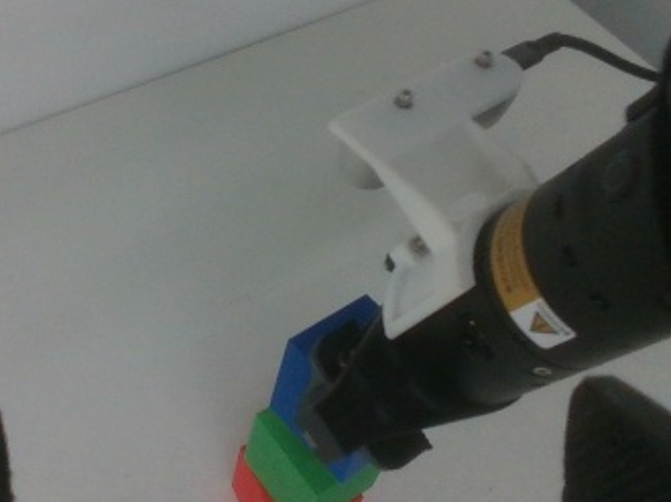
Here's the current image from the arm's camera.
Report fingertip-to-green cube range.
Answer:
Approximately 326 mm.
